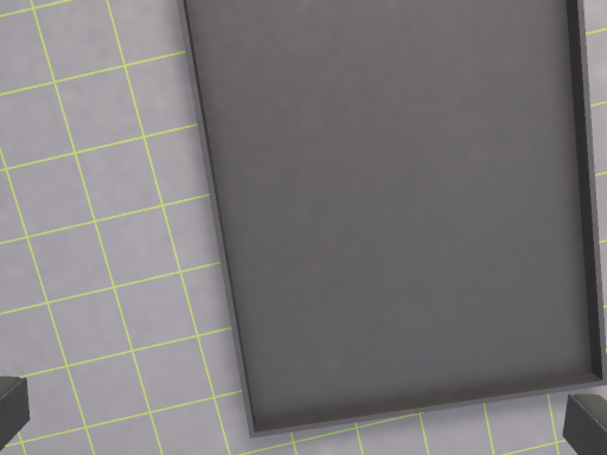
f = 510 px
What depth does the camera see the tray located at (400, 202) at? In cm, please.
The depth is 24.7 cm.
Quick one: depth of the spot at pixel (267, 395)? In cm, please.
Roughly 25.7 cm from the viewpoint.
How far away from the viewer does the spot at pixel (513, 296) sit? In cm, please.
Depth: 25.5 cm.
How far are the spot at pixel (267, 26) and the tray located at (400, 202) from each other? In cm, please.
It comes to 10.2 cm.
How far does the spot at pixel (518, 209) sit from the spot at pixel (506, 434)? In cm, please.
Around 11.8 cm, point to point.
